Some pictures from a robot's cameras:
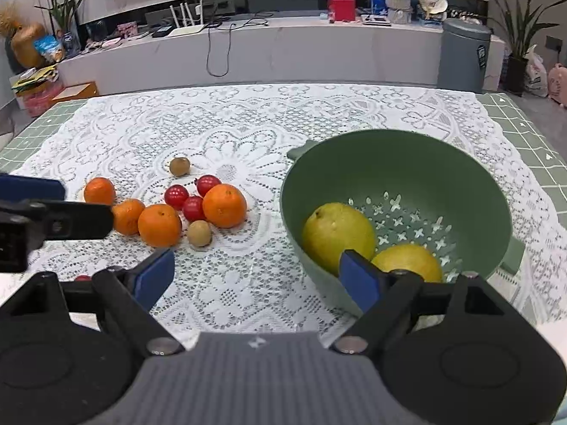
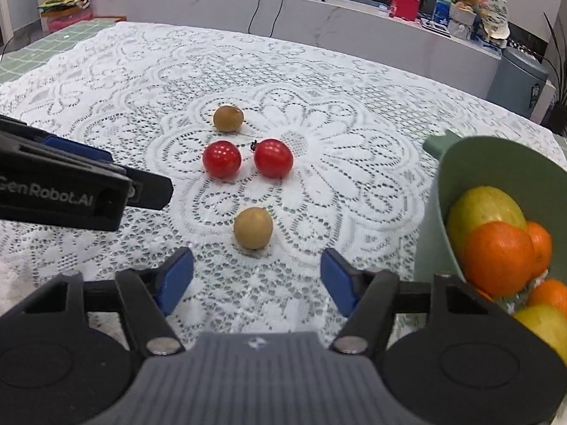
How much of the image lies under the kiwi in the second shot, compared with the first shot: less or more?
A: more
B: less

A

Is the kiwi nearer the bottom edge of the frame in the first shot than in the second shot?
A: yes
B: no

A

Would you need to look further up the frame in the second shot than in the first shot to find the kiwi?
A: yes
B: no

A

